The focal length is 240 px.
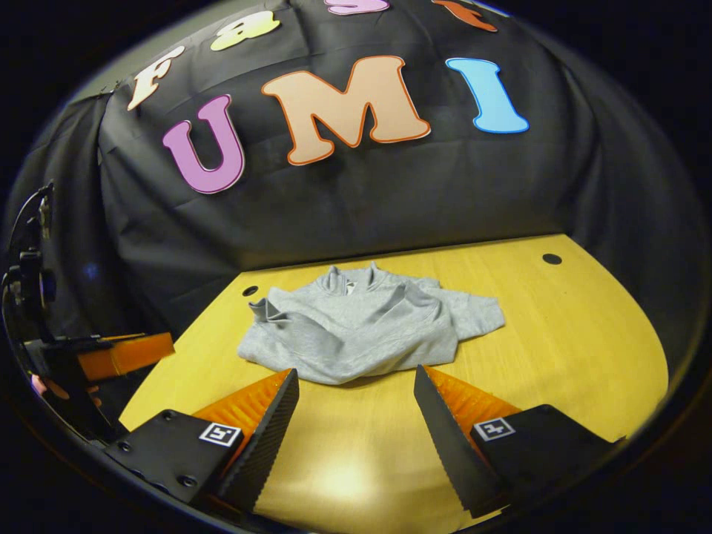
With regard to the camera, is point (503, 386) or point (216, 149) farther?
point (216, 149)

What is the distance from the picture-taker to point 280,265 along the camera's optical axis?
2.419ft

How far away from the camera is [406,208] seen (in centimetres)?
59.4

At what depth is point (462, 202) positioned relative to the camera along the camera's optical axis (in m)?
0.561

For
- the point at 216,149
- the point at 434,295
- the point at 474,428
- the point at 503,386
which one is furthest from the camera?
the point at 216,149

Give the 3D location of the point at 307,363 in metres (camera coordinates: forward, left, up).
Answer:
(0.337, 0.075, -0.170)

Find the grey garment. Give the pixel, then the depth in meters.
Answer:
(361, 326), 0.400 meters

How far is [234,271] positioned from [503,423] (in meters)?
0.858

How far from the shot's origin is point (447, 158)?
515 millimetres

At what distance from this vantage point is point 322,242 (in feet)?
2.188

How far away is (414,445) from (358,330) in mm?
231

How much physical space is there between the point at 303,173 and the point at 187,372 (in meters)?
0.617

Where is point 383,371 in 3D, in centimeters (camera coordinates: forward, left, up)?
(31.3, -4.1, -17.1)

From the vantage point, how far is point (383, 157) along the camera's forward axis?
1.752ft

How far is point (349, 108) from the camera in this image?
0.461 m

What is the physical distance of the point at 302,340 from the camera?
361mm

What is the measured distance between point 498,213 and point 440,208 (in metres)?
0.169

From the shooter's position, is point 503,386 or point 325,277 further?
point 325,277
